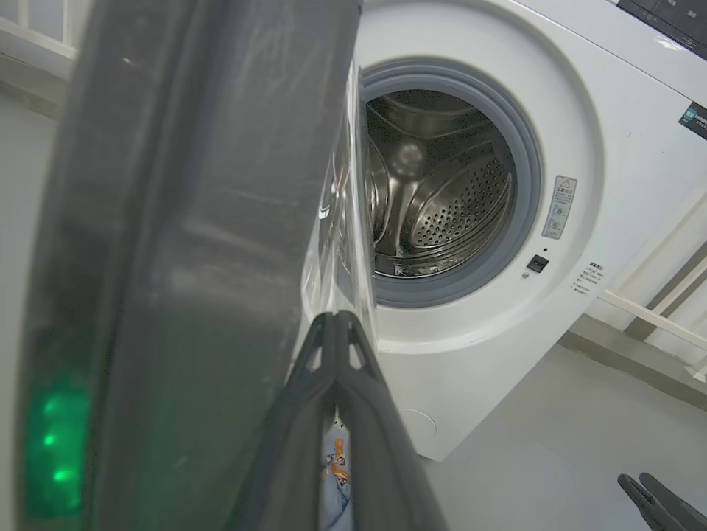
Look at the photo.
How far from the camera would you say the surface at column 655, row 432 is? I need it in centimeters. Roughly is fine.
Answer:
114 centimeters.
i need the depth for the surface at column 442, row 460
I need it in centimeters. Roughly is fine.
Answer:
70 centimeters.
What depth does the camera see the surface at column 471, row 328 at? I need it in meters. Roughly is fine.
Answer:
0.56 meters.
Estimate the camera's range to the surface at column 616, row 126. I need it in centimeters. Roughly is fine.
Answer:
39 centimeters.
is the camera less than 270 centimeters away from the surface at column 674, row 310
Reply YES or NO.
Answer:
YES.
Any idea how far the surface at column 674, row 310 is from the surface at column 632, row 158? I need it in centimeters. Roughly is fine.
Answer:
138 centimeters.
